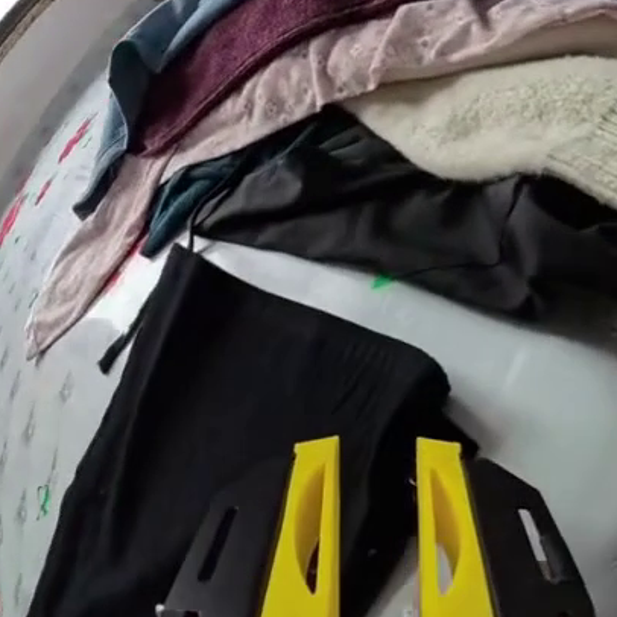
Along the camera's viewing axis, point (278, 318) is 275 millimeters out.
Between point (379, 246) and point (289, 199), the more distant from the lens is point (289, 199).
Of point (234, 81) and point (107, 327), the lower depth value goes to point (234, 81).
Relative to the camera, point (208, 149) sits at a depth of 378 millimeters.
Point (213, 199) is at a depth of 369 millimeters.
